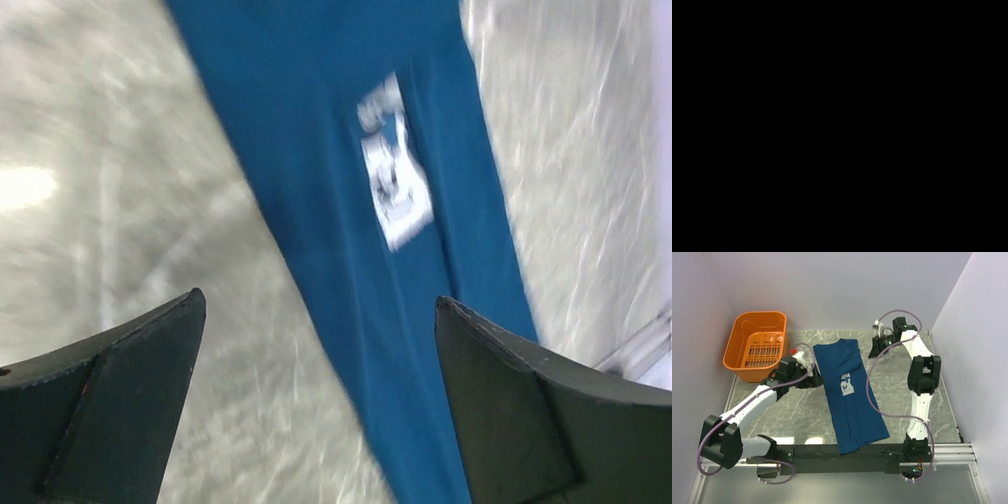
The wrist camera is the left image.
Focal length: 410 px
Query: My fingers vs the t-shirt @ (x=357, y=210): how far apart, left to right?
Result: 0.8 inches right.
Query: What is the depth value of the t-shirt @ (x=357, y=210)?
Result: 12.2 inches.
